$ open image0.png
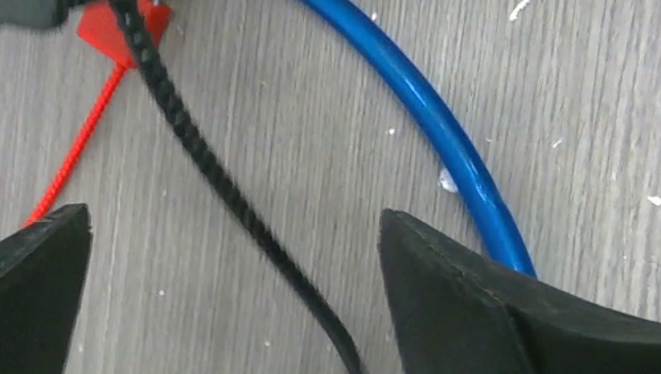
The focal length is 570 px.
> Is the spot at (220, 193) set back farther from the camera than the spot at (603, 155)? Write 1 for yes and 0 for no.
1
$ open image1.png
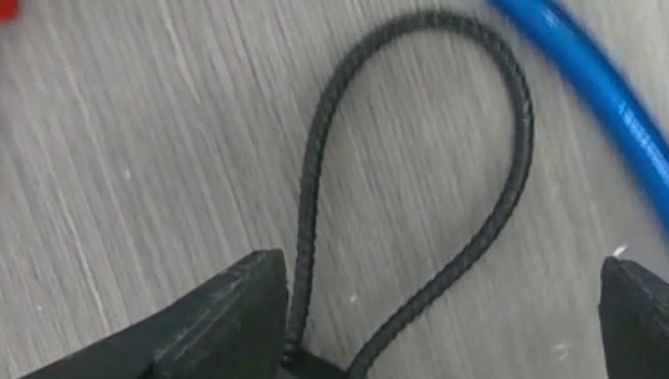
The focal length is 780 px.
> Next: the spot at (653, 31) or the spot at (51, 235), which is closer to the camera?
The spot at (653, 31), by the look of it.
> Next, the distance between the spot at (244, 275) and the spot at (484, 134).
roughly 105 mm
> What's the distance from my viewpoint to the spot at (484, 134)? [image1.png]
215 mm from the camera.
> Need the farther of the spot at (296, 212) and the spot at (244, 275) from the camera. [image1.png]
The spot at (296, 212) is further.
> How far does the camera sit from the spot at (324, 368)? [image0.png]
Roughly 230 mm from the viewpoint.
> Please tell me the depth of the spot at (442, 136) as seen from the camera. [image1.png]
It's about 218 mm away.
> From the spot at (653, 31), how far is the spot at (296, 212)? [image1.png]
The distance is about 113 mm.
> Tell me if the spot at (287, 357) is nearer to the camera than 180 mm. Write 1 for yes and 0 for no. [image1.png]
0
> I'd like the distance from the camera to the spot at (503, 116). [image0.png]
I'd estimate 211 mm.
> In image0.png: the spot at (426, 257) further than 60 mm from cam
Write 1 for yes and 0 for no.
1
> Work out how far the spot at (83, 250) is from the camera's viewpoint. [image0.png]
Somewhere near 141 mm.
